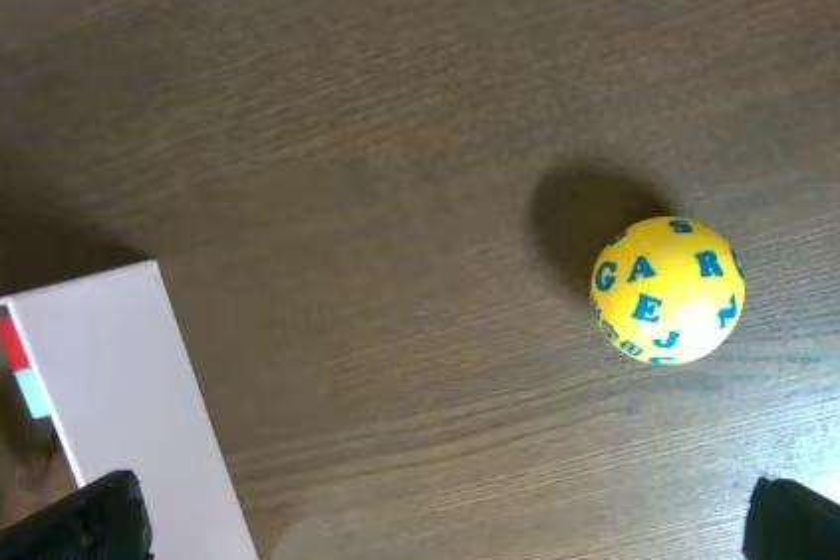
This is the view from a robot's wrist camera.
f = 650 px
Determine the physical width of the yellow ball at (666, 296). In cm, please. 6.2 centimeters
